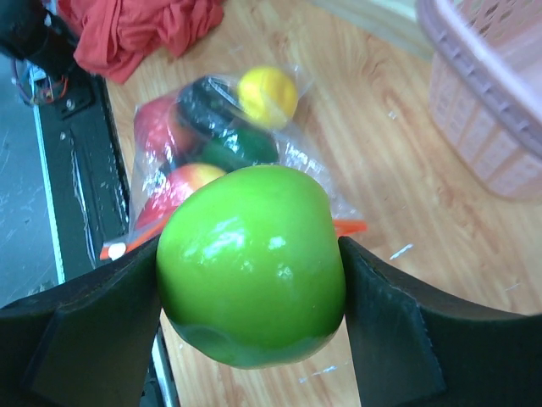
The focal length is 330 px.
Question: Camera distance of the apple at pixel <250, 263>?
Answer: From where the picture was taken, the apple at pixel <250, 263> is about 10.0 cm away.

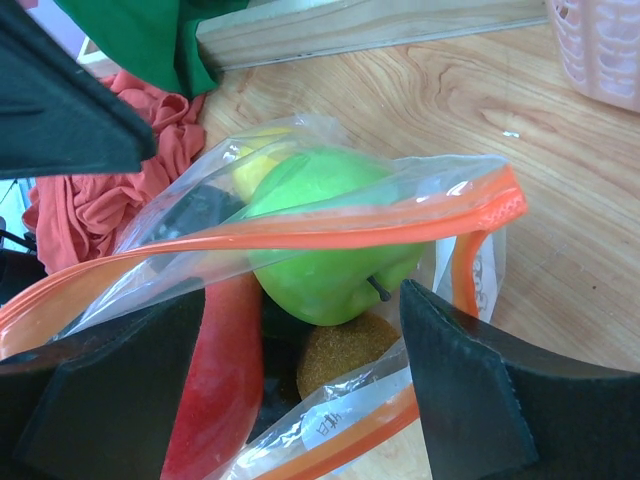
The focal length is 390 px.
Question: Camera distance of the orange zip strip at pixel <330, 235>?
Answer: From where the picture was taken, the orange zip strip at pixel <330, 235> is about 11.4 cm away.

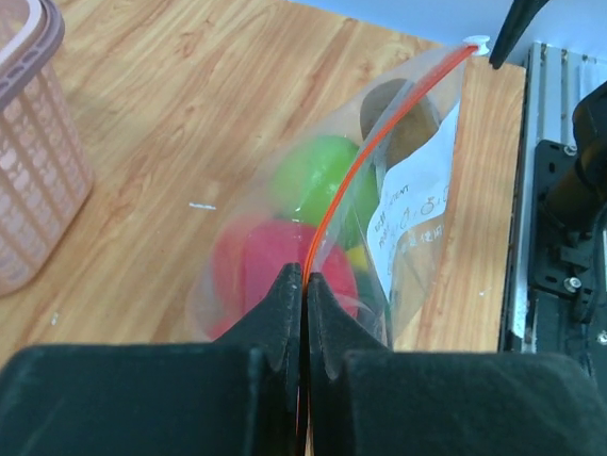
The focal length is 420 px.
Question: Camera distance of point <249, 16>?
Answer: From where the picture was taken, point <249, 16> is about 58.0 cm away.

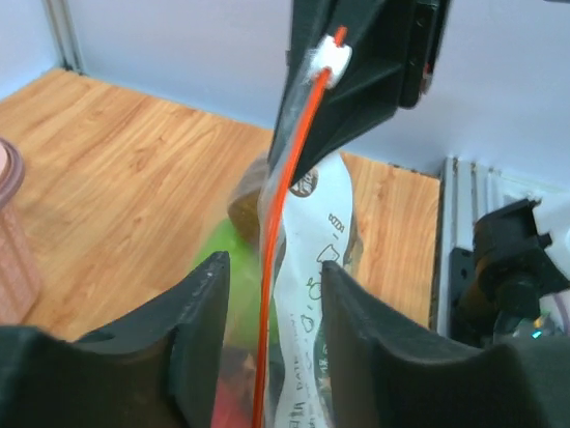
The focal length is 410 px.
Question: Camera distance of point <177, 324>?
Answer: From where the picture was taken, point <177, 324> is about 8.2 cm away.

